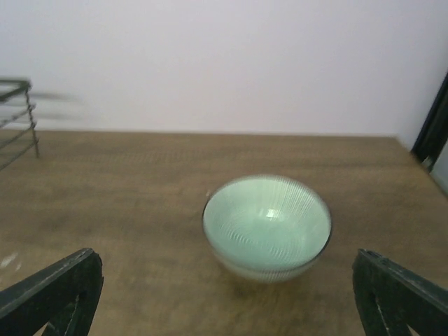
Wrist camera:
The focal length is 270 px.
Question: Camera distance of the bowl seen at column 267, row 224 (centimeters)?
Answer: About 28.3 centimeters.

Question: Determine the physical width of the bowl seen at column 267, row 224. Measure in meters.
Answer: About 0.109 meters.

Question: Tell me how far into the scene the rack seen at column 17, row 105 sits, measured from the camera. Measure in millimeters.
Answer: About 503 millimeters.

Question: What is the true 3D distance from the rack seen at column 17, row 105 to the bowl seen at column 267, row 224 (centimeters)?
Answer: About 51.3 centimeters.

